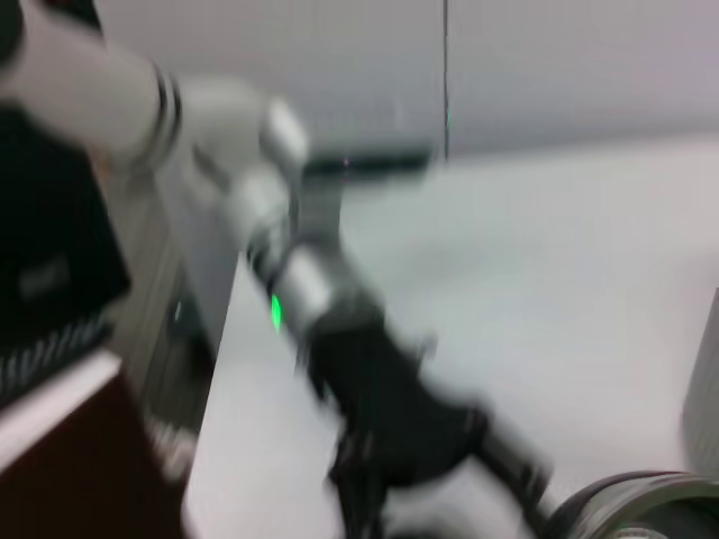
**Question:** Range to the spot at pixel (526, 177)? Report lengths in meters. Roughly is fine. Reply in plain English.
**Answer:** The z-distance from the camera to the spot at pixel (526, 177) is 0.73 meters.

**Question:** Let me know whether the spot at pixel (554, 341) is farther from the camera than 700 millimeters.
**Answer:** no

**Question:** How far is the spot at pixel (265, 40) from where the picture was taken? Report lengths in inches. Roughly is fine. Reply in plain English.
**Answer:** The estimated depth of the spot at pixel (265, 40) from the camera is 30 inches.

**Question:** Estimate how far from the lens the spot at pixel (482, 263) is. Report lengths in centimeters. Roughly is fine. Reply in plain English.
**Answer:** The camera is separated from the spot at pixel (482, 263) by 64 centimeters.

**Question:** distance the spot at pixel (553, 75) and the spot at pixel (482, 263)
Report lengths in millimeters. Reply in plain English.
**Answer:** The Euclidean distance from the spot at pixel (553, 75) to the spot at pixel (482, 263) measures 255 millimeters.

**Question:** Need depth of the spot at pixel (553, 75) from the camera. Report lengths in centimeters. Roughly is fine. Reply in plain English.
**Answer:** From the viewpoint of this photo, the spot at pixel (553, 75) is 75 centimeters away.

